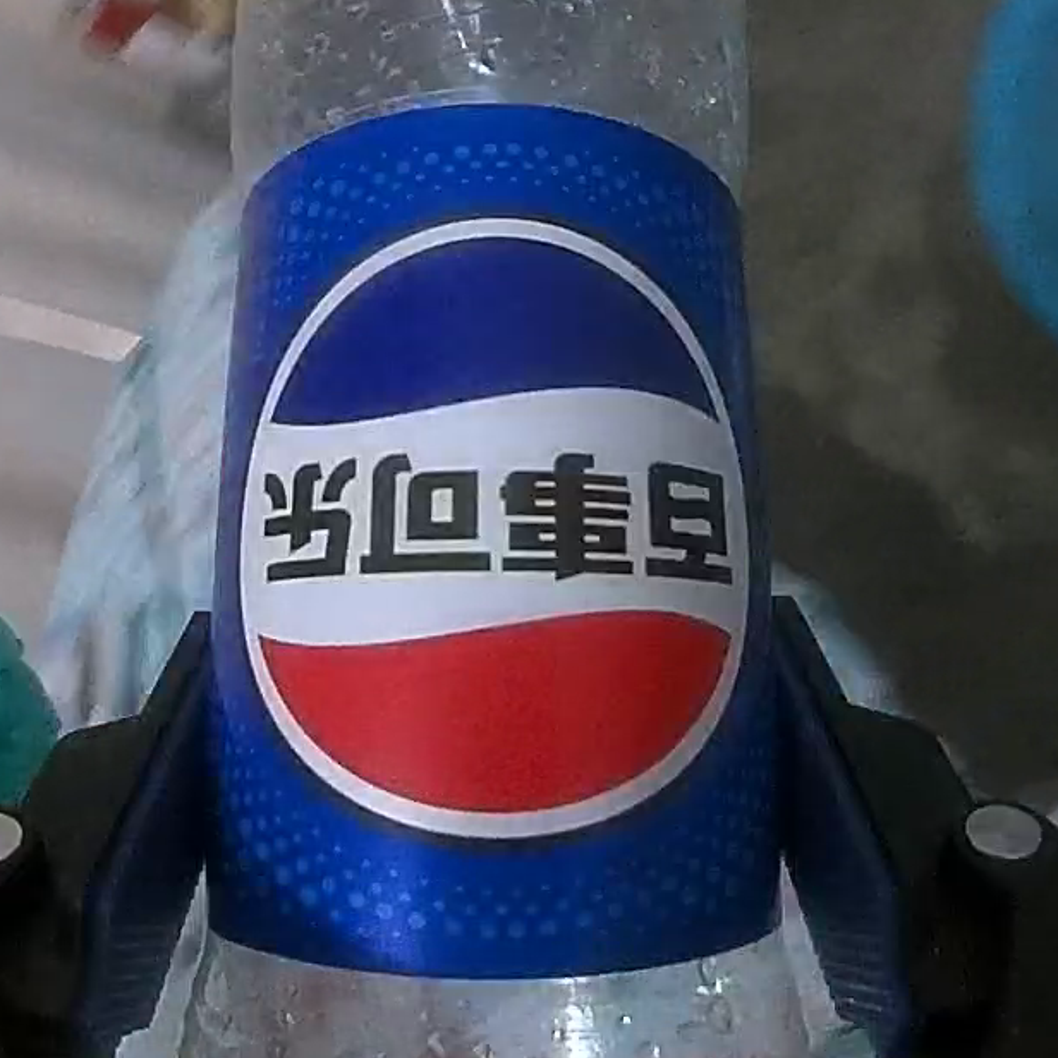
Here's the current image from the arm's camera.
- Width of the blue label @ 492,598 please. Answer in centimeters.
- Looks like 5.0 cm.
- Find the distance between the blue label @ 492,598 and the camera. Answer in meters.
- Roughly 0.084 m from the viewpoint.
